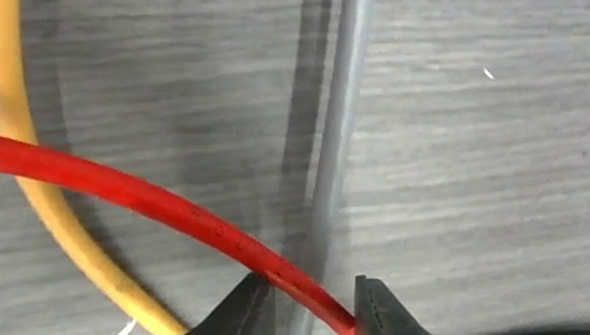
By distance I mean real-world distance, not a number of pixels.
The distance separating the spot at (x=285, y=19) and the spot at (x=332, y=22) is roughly 0.4 in.
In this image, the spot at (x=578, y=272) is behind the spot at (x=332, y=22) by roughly 2.2 in.
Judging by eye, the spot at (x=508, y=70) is 6.1 in from the camera.
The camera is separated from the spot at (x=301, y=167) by 5.9 in.
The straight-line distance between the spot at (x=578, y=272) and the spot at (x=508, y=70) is 3.1 in.
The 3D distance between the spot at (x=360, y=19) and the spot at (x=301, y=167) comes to 1.4 in.
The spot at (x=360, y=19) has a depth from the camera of 5.4 in.
